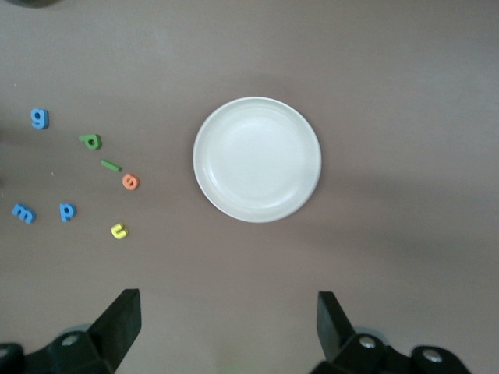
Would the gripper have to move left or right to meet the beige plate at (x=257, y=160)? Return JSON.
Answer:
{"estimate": "right"}
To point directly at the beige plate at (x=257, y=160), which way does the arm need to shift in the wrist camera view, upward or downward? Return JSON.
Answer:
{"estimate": "up"}
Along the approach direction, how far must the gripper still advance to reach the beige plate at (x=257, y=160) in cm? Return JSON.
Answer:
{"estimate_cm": 33.6}
